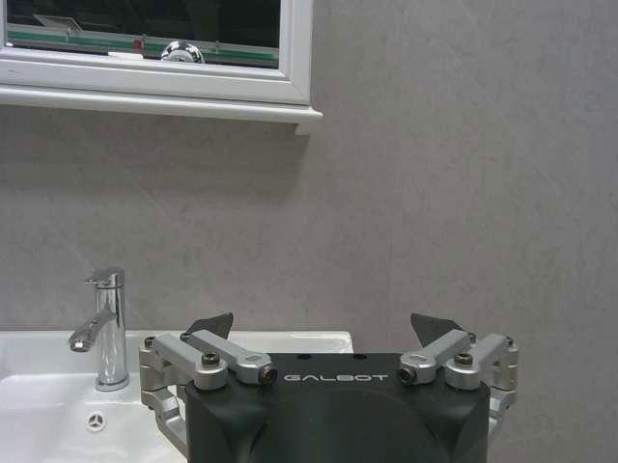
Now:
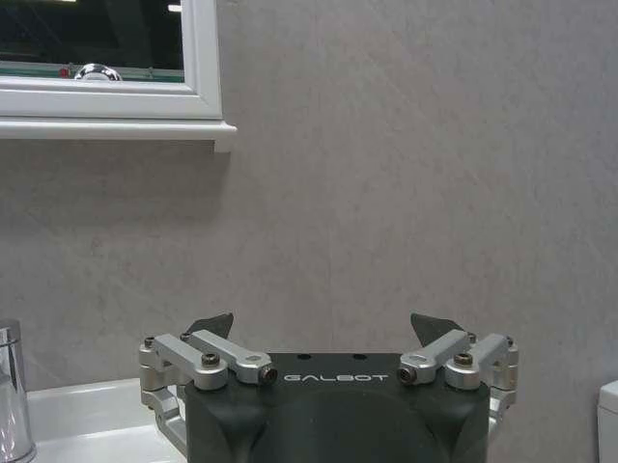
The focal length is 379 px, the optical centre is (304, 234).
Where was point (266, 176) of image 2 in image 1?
[341, 159]
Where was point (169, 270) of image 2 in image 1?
[245, 239]
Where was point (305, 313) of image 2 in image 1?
[364, 292]
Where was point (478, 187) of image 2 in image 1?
[548, 187]
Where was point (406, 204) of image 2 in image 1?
[472, 198]
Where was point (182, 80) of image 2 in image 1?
[276, 66]
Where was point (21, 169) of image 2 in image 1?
[129, 138]
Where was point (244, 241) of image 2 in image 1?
[315, 219]
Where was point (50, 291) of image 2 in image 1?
[145, 247]
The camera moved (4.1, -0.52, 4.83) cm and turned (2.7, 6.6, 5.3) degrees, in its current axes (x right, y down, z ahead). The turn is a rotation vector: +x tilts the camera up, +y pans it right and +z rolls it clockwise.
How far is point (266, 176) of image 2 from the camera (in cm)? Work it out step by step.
In image 1: (341, 159)
Lens distortion: small
With the camera's turn undone = (341, 159) rotated by (-2.7, -6.6, -5.3) degrees = (291, 177)
Shift in x = 291 - 266 = 25 px
Pixels from centre = 291 - 304 = -13 px
Depth = (focal length * move right - pixels from centre * move ahead) / shift = (379 * 4.1 - (-13) * 4.83) / 25 = (1553.9 - (-62.79)) / 25 = 1616.69 / 25 = 64.7 cm
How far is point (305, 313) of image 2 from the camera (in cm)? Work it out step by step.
In image 1: (364, 292)
Lens distortion: small
With the camera's turn undone = (364, 292) rotated by (-2.7, -6.6, -5.3) degrees = (326, 306)
Shift in x = 326 - 305 = 21 px
Pixels from centre = 326 - 304 = 22 px
Depth = (focal length * move right - pixels from centre * move ahead) / shift = (379 * 4.1 - 22 * 4.83) / 21 = (1553.9 - 106.26) / 21 = 1447.64 / 21 = 68.9 cm
